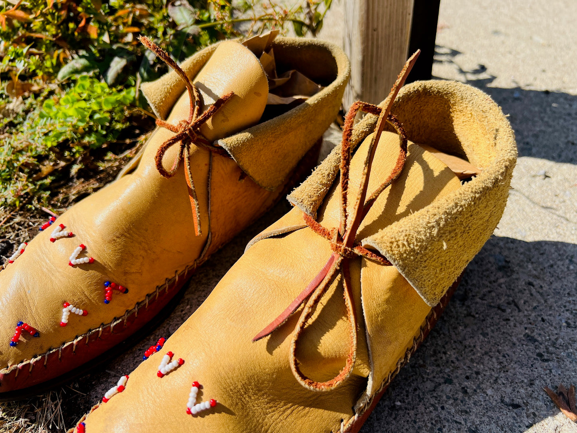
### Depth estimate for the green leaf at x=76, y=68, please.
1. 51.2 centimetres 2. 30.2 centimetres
1.

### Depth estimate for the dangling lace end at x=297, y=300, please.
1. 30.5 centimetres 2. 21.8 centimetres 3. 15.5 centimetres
1.

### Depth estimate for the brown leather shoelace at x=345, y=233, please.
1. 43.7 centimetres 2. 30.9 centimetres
2.

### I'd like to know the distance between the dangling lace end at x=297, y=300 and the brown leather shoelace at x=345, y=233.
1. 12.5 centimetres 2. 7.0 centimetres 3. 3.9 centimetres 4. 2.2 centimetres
3.

